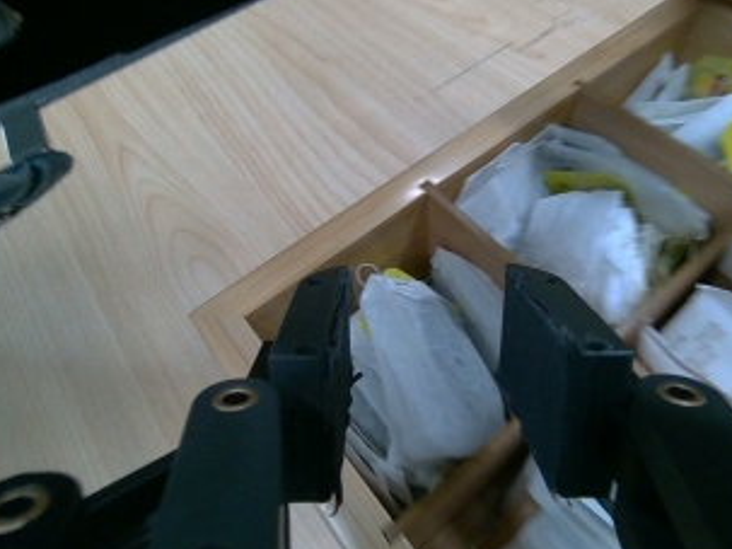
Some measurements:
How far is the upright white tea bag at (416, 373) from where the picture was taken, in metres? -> Depth: 0.145 metres.
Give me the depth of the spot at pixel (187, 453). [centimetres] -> I'd estimate 5.9 centimetres.
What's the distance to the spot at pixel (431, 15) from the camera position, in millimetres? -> 330 millimetres or so.
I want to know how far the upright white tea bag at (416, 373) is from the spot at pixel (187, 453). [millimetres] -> About 93 millimetres apart.
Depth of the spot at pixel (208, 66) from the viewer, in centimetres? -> Roughly 32.9 centimetres from the viewpoint.
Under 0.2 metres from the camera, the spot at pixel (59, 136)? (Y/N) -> N
